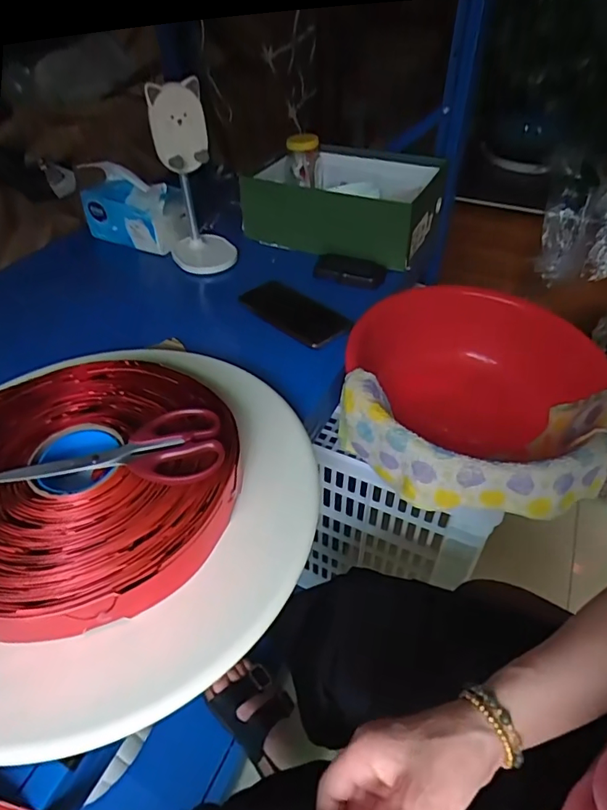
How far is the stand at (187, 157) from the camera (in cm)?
74.0
